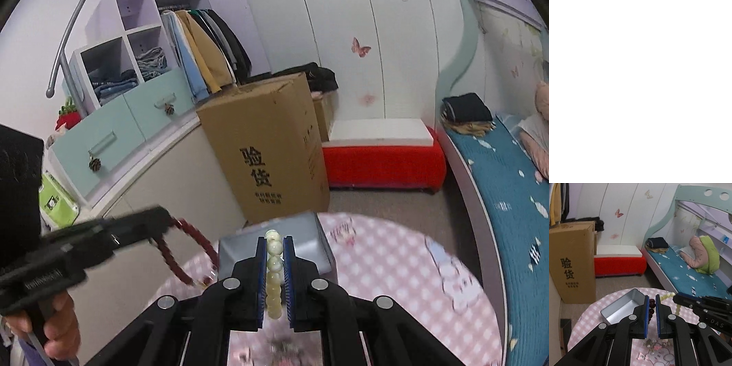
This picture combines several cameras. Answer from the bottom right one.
Which is closer to the camera if you compare the tall cardboard box at (572,262) and the red bench at (620,264)? The tall cardboard box.
how far the open grey metal tin at (620,309) from the red bench at (620,264) 101.8cm.
Checking: how far is the pink checked cloth at (587,321) from my camera right now? 24.9cm.
Distance from camera: which is greater, the teal sheet at (684,272) or the open grey metal tin at (620,309)? The teal sheet.
How far would I have to move to get from the pink checked cloth at (587,321) to the surface at (662,254) in a straight line? 139.4cm.
Range to the surface at (668,287)? 104.4cm.
